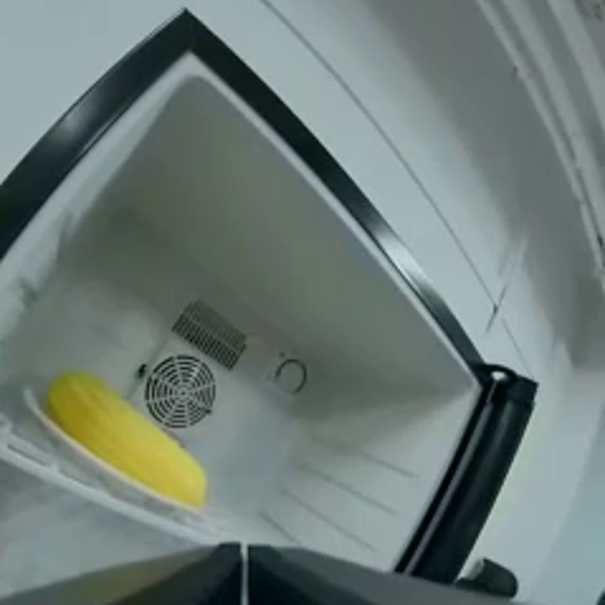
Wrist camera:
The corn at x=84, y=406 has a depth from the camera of 276mm.
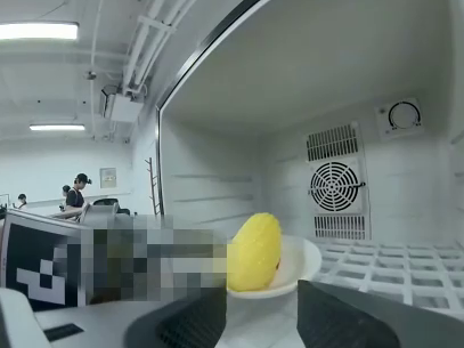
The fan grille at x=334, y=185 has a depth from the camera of 262mm.
